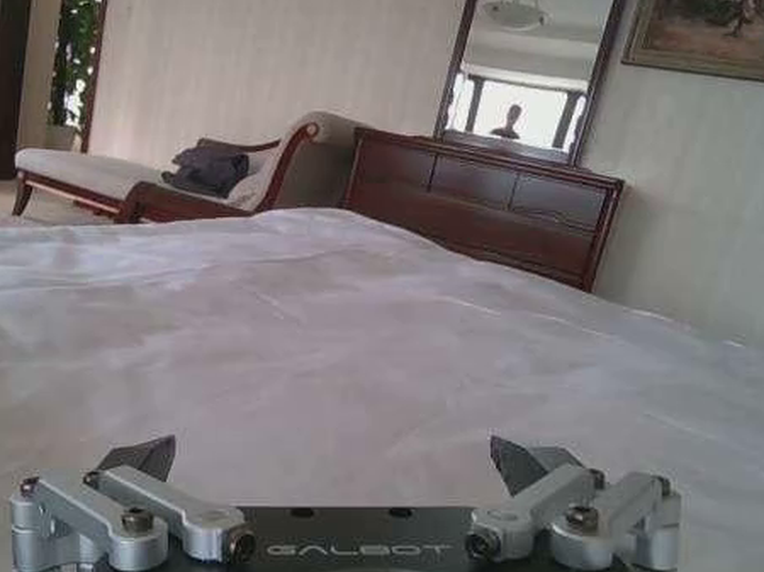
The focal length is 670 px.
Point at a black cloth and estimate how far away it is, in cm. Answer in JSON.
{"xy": [211, 168], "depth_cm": 336.6}
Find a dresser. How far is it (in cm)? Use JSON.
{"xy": [527, 214], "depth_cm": 274.3}
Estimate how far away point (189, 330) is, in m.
0.548
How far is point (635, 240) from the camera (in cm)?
299.5
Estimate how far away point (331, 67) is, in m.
3.585
